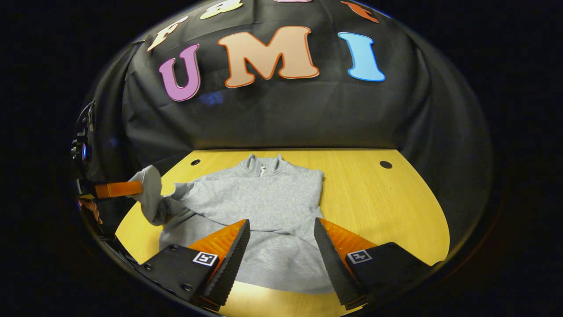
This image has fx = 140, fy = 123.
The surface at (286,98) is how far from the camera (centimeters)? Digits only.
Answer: 52.2
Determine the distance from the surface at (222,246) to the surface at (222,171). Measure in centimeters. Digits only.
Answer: 47.2
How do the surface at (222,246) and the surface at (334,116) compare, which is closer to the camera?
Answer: surface at (222,246)
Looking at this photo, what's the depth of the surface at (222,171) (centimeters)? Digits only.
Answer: 51.9
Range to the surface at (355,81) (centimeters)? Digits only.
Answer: 44.5
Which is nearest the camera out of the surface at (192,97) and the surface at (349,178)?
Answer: surface at (349,178)
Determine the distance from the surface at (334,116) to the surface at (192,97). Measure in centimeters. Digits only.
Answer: 65.0
